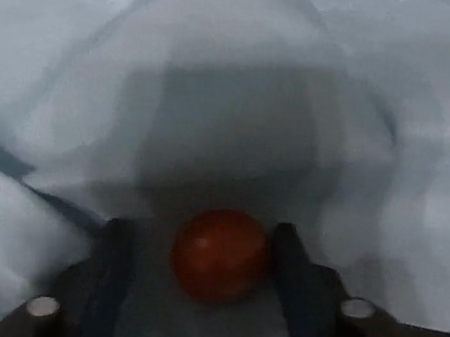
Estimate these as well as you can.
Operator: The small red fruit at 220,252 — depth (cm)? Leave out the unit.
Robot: 10.3
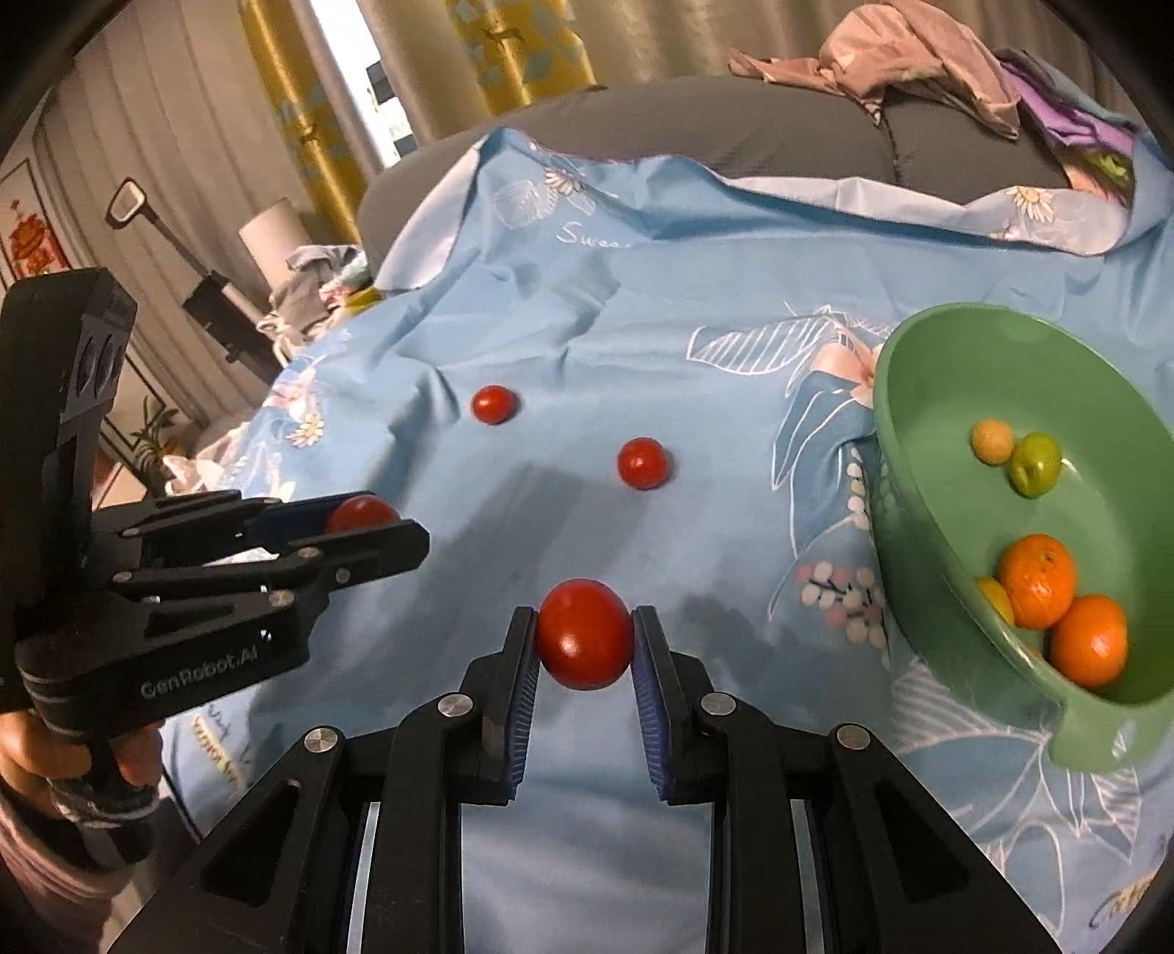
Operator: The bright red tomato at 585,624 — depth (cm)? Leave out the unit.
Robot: 10.6
